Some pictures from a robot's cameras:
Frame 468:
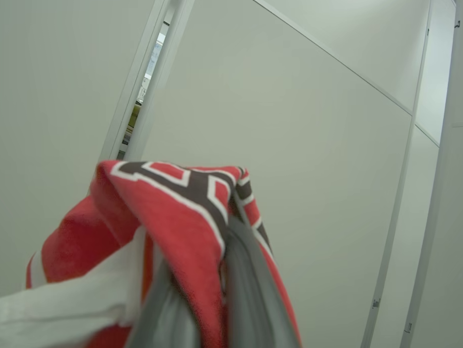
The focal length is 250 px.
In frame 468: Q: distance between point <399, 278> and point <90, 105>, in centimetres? 120.1 centimetres
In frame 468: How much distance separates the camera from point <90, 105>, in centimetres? 47.0 centimetres
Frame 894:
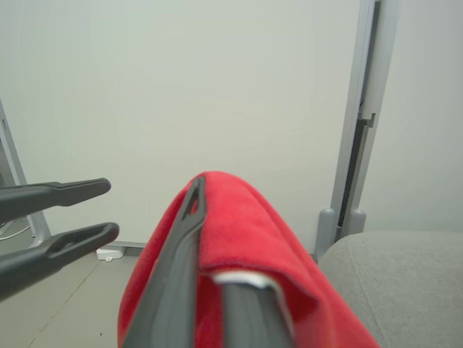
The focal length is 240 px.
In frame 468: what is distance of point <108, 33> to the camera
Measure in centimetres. 47.7 centimetres
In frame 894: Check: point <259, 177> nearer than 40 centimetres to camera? no
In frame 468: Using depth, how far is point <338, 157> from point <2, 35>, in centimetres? 90.7 centimetres
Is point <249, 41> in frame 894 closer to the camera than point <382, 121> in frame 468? yes
